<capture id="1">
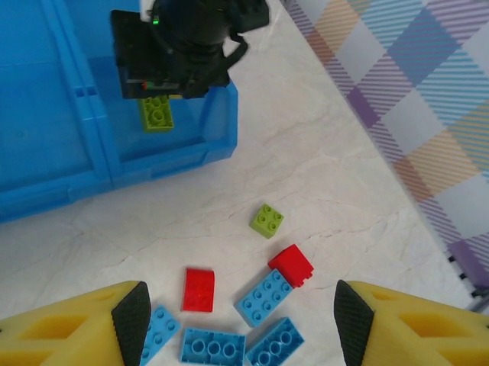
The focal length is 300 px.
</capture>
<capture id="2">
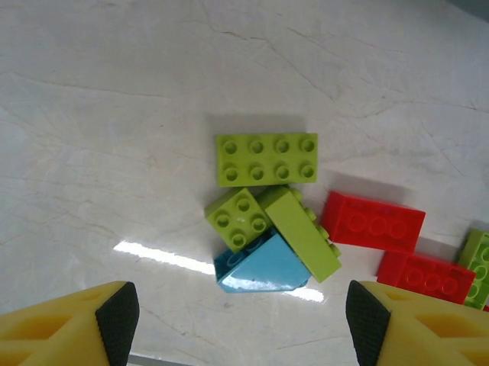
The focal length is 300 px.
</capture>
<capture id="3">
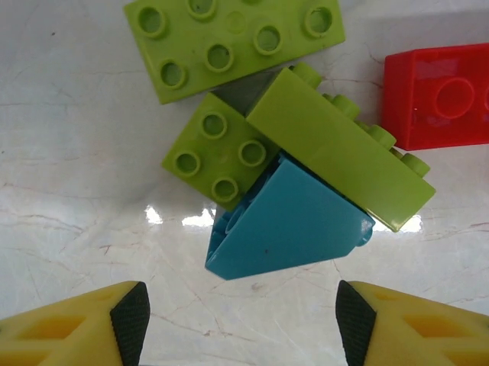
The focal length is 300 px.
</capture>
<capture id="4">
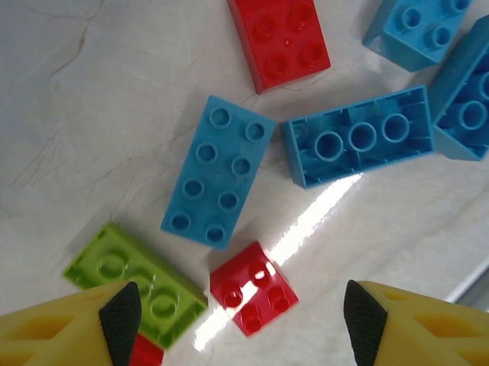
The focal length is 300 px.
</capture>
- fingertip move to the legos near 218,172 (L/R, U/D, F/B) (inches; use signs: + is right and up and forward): [-0.4, 0.8, 2.0]
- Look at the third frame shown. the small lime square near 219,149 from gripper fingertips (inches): 1.9
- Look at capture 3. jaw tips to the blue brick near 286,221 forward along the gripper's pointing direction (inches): 0.6
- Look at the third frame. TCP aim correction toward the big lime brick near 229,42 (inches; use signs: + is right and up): [-0.1, 2.8]
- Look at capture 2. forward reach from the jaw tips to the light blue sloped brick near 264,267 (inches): 2.9
